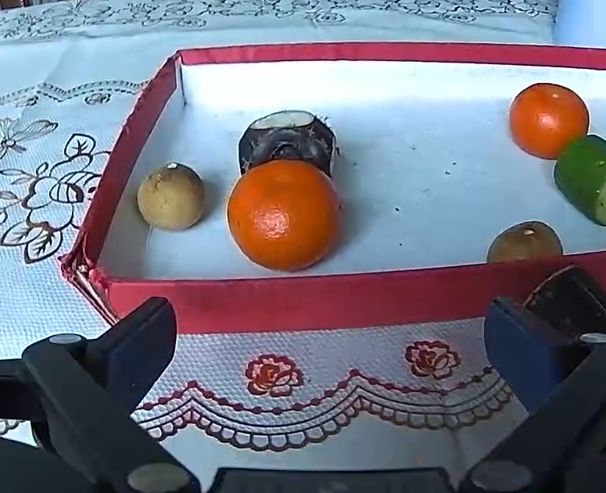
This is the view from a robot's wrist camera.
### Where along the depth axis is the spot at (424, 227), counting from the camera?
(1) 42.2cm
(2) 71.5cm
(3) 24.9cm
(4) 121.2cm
(3) 24.9cm

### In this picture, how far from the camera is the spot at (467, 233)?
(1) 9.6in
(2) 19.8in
(1) 9.6in

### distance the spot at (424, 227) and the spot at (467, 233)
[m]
0.019m

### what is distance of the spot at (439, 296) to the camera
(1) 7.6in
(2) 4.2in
(1) 7.6in

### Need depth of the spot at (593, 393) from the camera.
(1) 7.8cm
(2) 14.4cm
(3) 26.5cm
(1) 7.8cm

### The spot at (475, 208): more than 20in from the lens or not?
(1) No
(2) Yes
(1) No

